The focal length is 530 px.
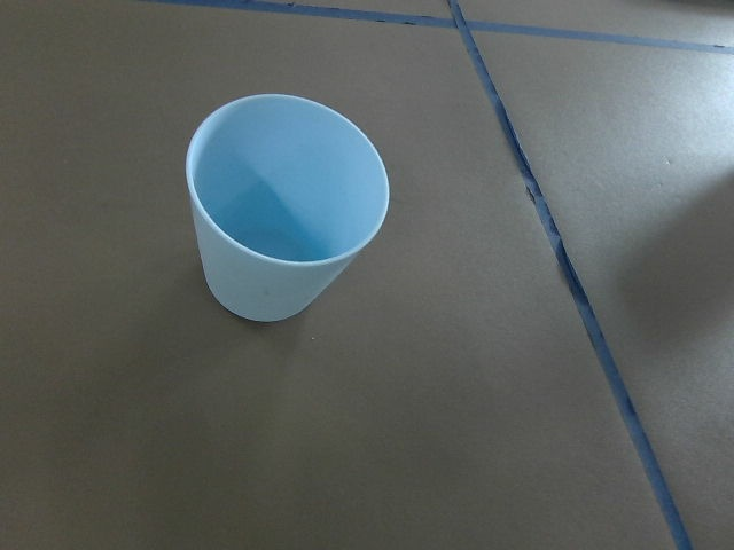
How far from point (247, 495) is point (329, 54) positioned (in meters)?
0.275

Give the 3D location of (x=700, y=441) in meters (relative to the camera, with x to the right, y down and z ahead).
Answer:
(0.191, 0.094, 0.305)

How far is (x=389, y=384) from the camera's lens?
0.264 m

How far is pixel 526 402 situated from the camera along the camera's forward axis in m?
0.283

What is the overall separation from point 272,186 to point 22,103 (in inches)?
5.62

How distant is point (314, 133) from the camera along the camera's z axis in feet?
0.738

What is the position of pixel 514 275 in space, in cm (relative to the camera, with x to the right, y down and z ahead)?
(8.8, -0.1, 31.8)

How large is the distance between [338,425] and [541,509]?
0.108 meters

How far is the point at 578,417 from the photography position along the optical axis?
0.944 feet

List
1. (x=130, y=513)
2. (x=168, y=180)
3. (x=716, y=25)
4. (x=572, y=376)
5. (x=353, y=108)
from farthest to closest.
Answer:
(x=716, y=25) > (x=353, y=108) > (x=572, y=376) > (x=168, y=180) > (x=130, y=513)

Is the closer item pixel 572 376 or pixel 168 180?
pixel 168 180

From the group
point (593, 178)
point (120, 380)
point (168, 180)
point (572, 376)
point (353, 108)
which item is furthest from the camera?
point (593, 178)

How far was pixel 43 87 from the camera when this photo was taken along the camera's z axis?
281mm

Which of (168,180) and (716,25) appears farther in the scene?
(716,25)

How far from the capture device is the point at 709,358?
1.101 feet

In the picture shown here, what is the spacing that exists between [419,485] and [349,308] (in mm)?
91

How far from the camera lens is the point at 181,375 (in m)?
0.237

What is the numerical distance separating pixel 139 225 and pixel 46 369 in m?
0.079

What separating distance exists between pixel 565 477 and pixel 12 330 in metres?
0.267

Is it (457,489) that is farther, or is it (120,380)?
(457,489)

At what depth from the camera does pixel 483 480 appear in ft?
0.841

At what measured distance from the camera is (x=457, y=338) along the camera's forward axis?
0.941 feet

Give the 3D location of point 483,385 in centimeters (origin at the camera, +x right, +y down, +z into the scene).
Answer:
(6.1, 5.6, 27.9)
